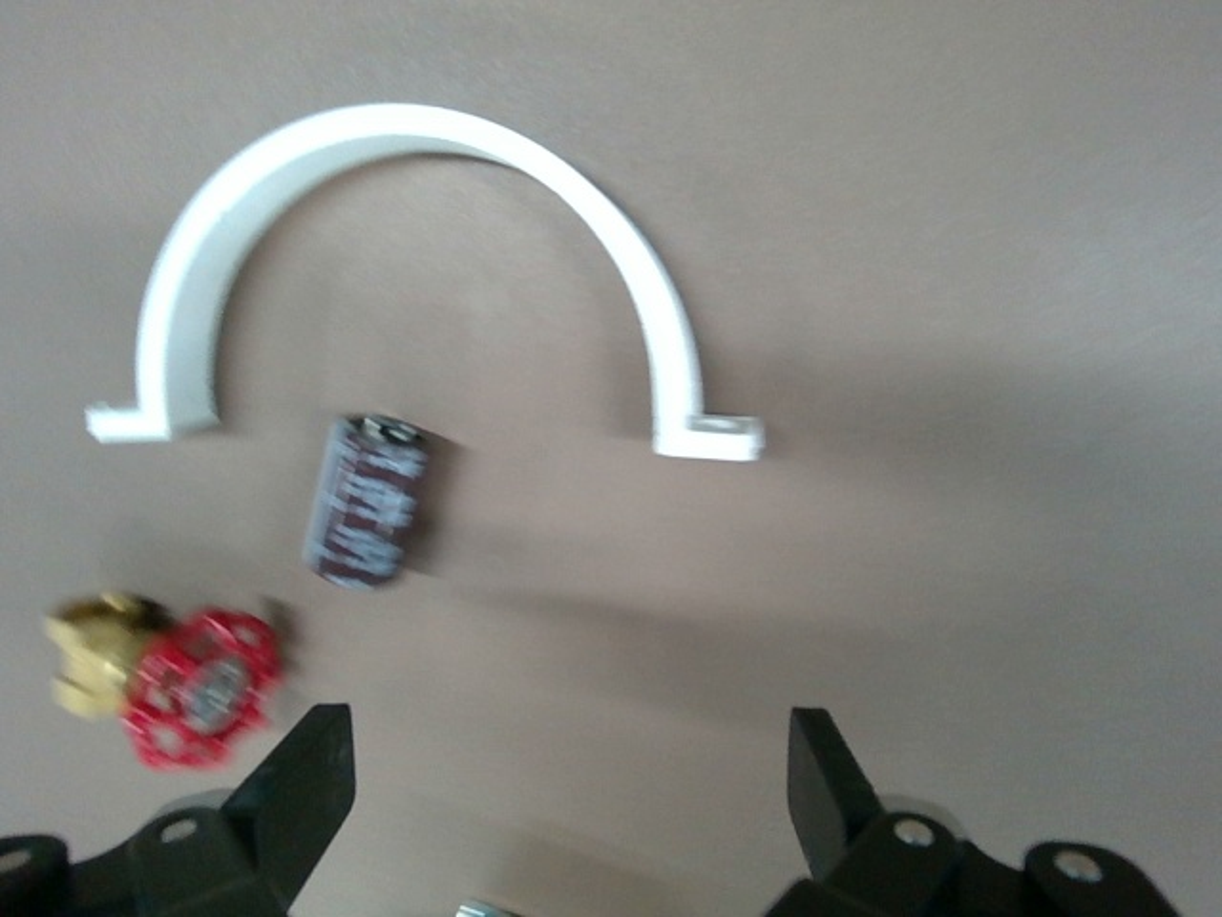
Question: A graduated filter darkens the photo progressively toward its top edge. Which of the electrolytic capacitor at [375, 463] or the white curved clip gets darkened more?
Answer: the white curved clip

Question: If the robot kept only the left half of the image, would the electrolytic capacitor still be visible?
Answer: yes

